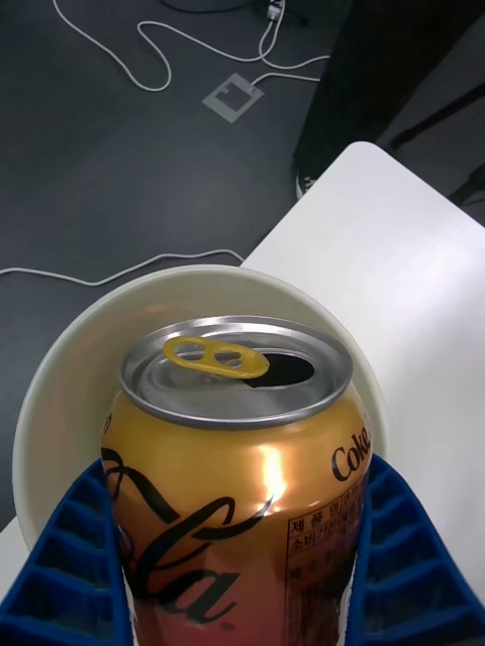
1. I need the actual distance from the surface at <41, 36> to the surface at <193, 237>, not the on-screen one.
around 3.3 ft
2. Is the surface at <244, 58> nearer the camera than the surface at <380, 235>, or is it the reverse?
the surface at <380, 235>
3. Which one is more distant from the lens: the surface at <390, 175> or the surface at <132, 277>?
the surface at <132, 277>
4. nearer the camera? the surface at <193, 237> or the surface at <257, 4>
the surface at <193, 237>
